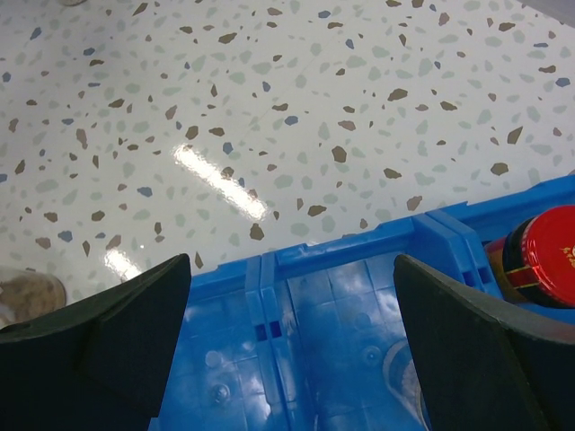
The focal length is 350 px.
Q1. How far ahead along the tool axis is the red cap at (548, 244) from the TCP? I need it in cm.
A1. 4.9 cm

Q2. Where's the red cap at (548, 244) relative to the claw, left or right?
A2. right

